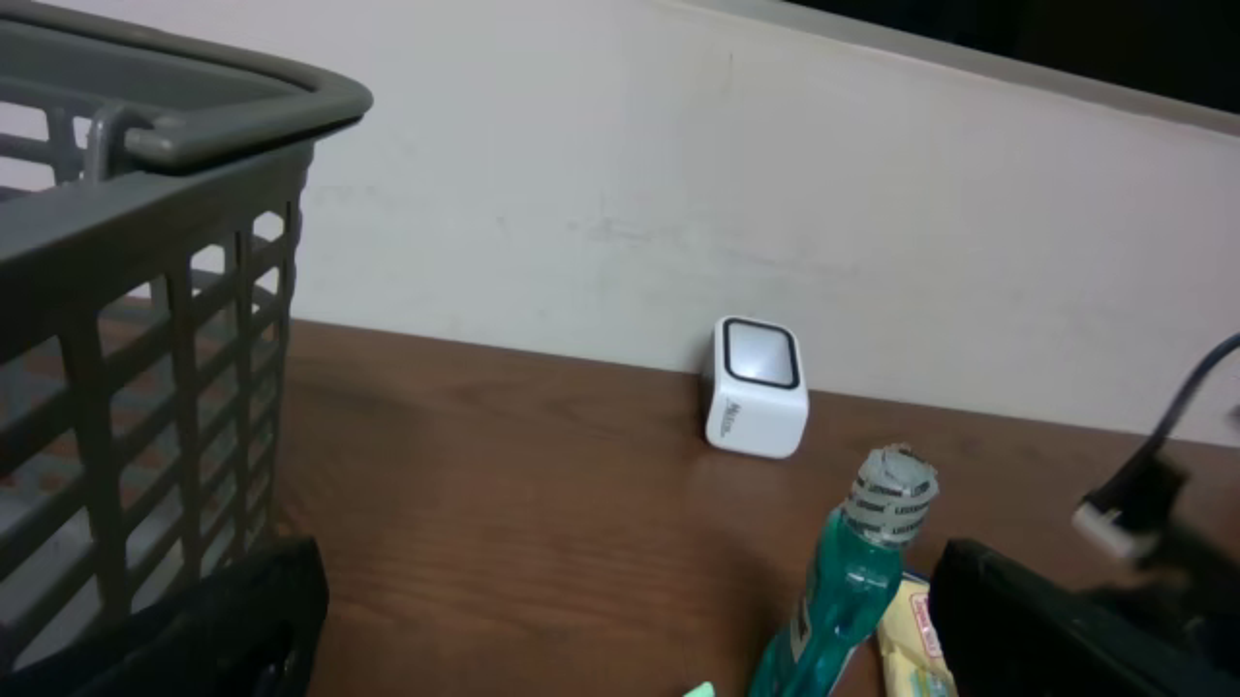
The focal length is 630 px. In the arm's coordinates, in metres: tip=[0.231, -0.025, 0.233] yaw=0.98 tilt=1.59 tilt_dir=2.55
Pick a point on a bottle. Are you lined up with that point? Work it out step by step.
Bottle: pixel (872, 525)
Where the gripper would land if lowered vertically: below the image
Error right in the image ≈ 0.132 m
Error up in the image ≈ 0.146 m
Image right, in the arm's axes = (cos(yaw), sin(yaw)) = (cos(0.98), sin(0.98)) = (0.557, 0.830)
Image up, in the arm's axes = (-sin(yaw), cos(yaw)) = (-0.830, 0.557)
Move = error right × image right + error up × image up = 0.132 × (0.557, 0.830) + 0.146 × (-0.830, 0.557) = (-0.048, 0.191) m
New position = tip + move = (0.231, -0.025) + (-0.048, 0.191) = (0.183, 0.166) m
Distance to move = √((-0.048)² + 0.191²) = 0.197 m
Lined up (within 0.02 m)? 0.197 ≥ 0.02, so no
